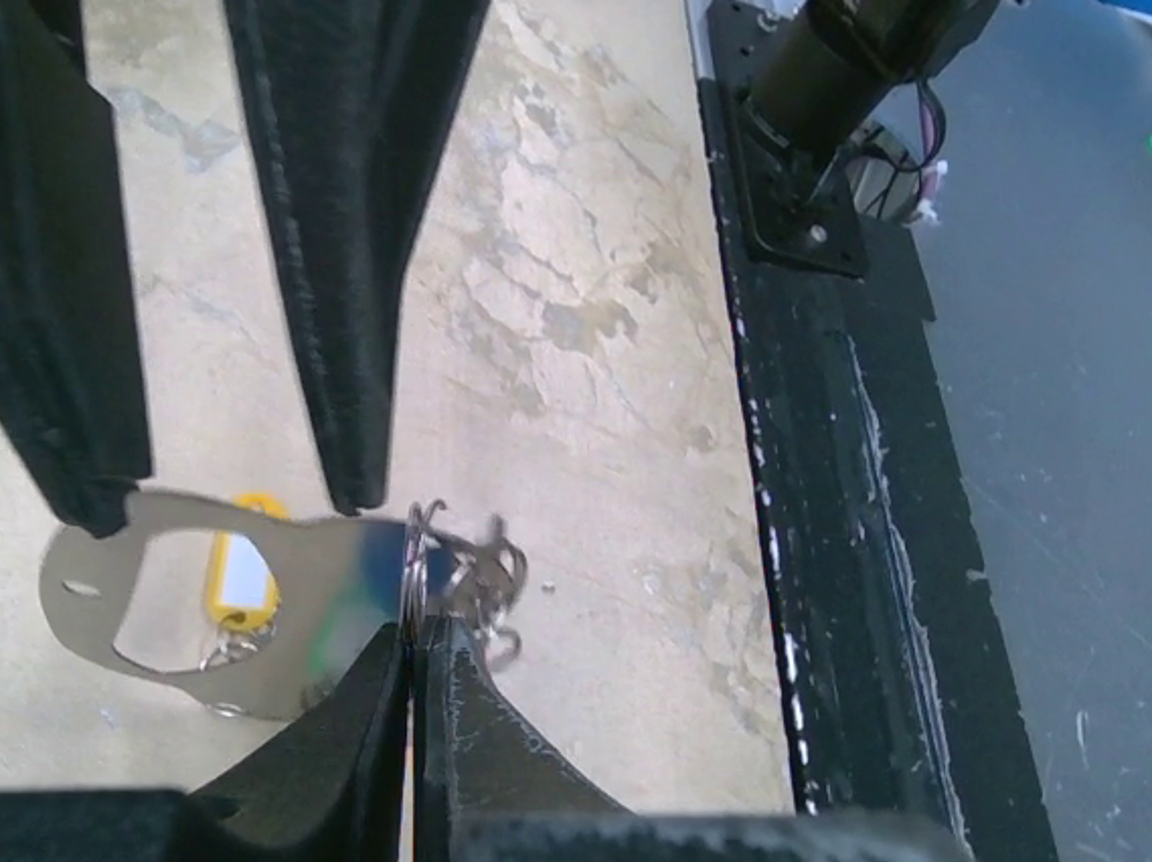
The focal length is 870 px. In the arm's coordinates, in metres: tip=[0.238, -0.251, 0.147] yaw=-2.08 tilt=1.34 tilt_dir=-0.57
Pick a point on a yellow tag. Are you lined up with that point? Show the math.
Yellow tag: at (241, 595)
Where the gripper would land if lowered straight down: (317, 774)
Offset right in the image: about -0.029 m
Offset up in the image: about 0.052 m
Image right, in the arm's axes = (cos(yaw), sin(yaw)) = (cos(-2.08), sin(-2.08)) = (-0.487, -0.873)
Image up, in the arm's axes = (-sin(yaw), cos(yaw)) = (0.873, -0.487)
Move = offset right * image right + offset up * image up = -0.029 * (-0.487, -0.873) + 0.052 * (0.873, -0.487) = (0.060, 0.000) m
Target = tip + move = (0.238, -0.251) + (0.060, 0.000) = (0.298, -0.251) m
Length of the move = sqrt(0.060^2 + 0.000^2) = 0.060 m
Lined up (within 0.02 m)? 0.060 >= 0.02, so no
